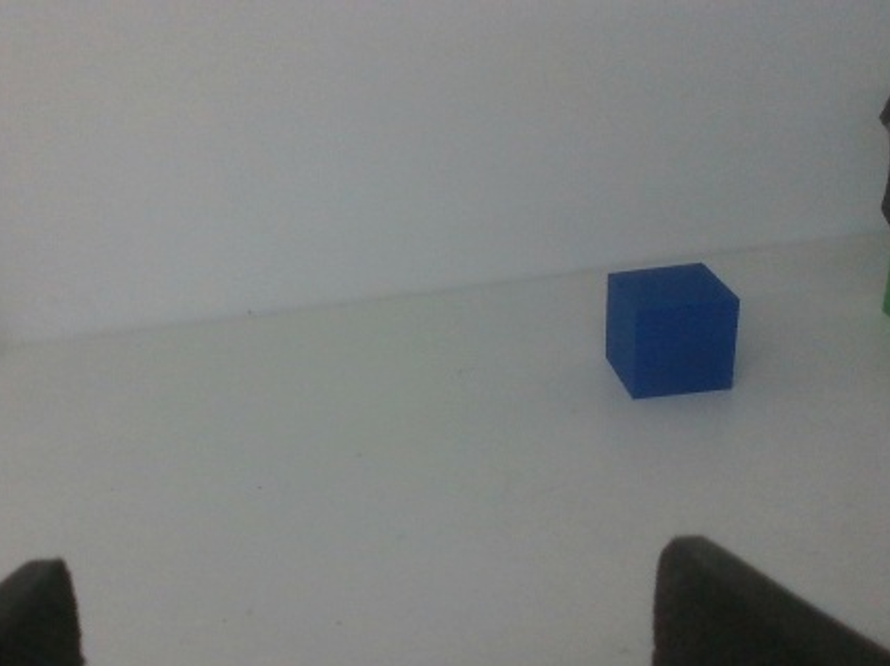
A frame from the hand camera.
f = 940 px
**open gripper how much for the blue cube? (Unit: inches) Format: JSON**
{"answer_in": 2.6}

**Find the depth of the blue cube. (Unit: inches) Format: JSON**
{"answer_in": 18.5}

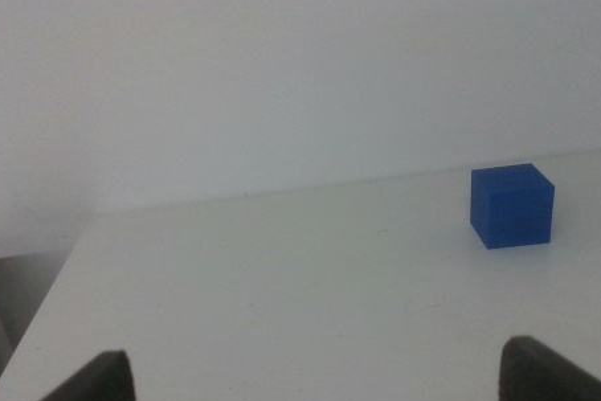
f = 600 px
**Find the depth of the blue cube. (Unit: inches) Format: JSON**
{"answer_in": 18.5}

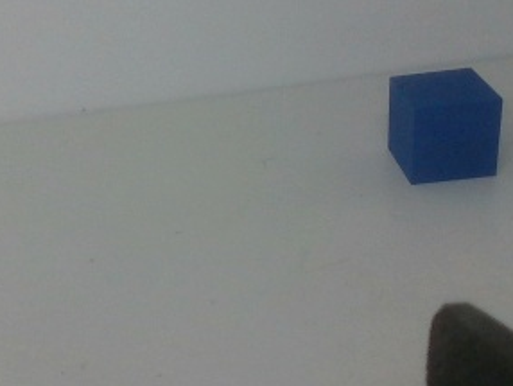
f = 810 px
**Find the depth of the blue cube. (Unit: inches) Format: JSON**
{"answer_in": 18.5}

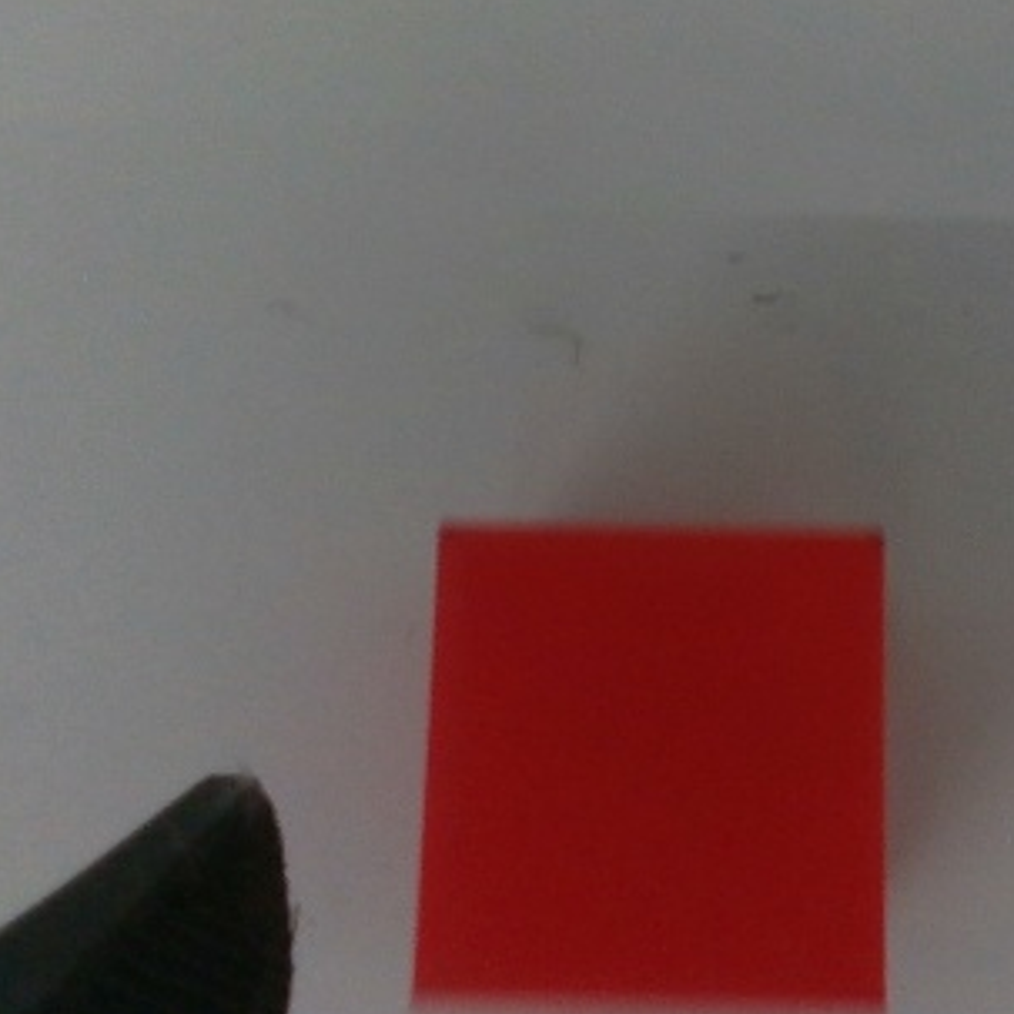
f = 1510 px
**Find the depth of the red cube. (Unit: inches) Format: JSON**
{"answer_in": 6.4}

